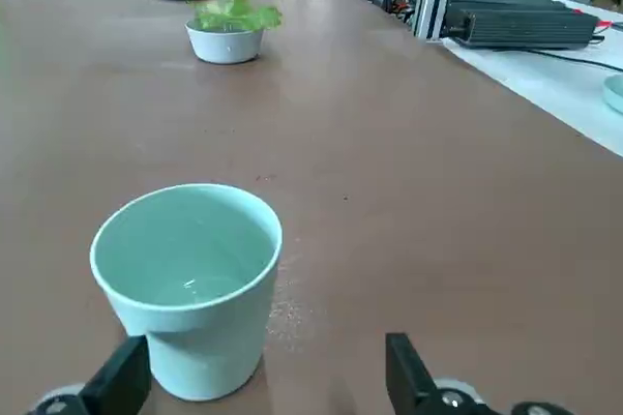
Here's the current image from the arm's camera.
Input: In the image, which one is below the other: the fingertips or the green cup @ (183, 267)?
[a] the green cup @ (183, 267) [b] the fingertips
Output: b
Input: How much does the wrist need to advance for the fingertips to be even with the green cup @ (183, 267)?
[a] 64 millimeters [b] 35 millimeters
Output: a
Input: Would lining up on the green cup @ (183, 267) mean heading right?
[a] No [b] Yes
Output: a
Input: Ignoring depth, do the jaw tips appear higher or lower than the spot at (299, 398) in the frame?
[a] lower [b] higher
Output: b
